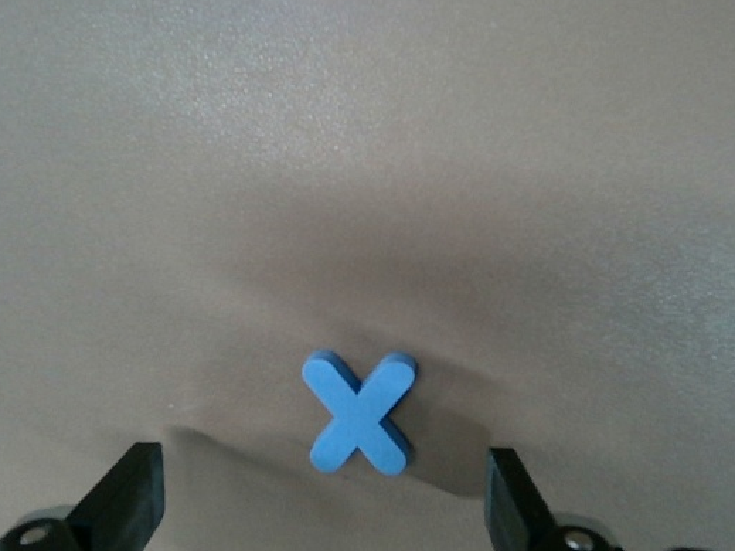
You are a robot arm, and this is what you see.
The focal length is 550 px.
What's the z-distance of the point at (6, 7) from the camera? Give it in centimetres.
13.9 cm
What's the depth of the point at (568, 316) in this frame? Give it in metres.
0.144 m
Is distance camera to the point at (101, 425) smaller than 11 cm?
no
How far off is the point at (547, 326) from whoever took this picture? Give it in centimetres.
14.5 cm
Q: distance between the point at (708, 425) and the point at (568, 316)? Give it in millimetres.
48 mm
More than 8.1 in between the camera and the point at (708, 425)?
no
